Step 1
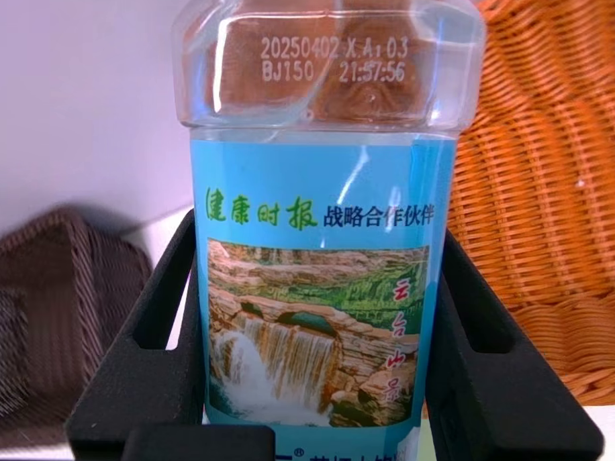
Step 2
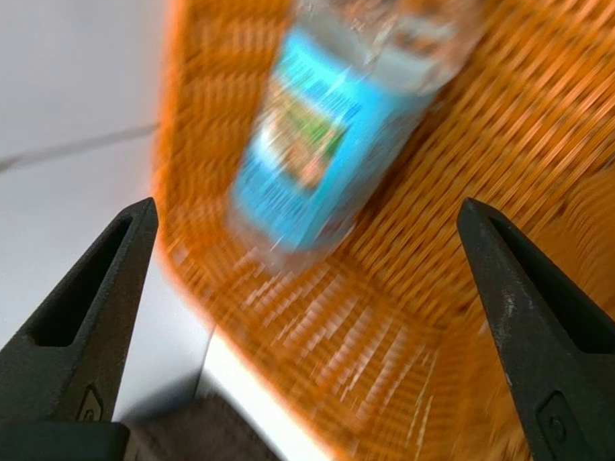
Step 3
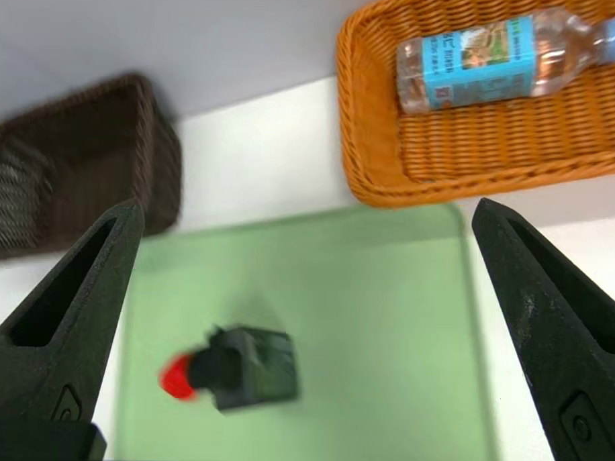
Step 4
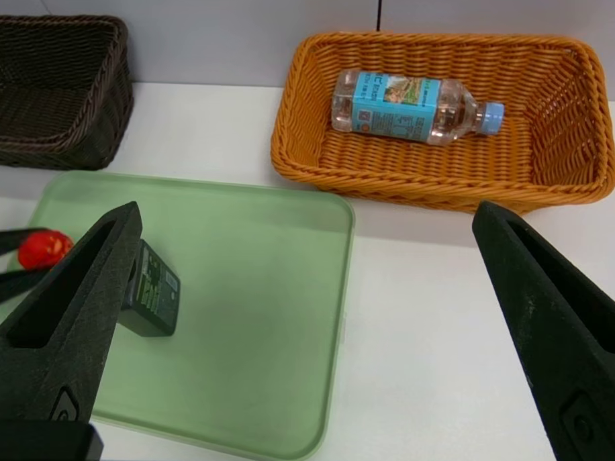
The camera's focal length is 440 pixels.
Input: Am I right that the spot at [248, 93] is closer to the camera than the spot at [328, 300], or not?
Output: no
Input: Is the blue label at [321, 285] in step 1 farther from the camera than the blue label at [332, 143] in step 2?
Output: no
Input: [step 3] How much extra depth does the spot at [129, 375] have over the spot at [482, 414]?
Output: about 13.0 centimetres
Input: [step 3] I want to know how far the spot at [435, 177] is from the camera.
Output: about 41.7 centimetres
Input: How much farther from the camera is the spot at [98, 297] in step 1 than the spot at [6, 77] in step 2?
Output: 18.8 centimetres
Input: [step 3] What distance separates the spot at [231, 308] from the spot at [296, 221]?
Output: about 11.6 centimetres
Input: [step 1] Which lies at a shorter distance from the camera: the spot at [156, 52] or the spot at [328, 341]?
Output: the spot at [328, 341]
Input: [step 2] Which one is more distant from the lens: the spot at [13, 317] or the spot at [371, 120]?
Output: the spot at [13, 317]
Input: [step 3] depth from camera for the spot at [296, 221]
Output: about 46.1 centimetres
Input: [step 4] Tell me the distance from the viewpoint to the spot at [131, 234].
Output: about 10.5 centimetres
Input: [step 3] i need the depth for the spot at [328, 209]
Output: about 44.6 centimetres
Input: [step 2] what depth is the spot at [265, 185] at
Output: about 19.6 centimetres
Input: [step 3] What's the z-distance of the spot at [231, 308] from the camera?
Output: about 46.4 centimetres
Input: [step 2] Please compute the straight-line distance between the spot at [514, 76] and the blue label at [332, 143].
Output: about 7.6 centimetres
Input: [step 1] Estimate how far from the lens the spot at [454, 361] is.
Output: about 8.8 centimetres
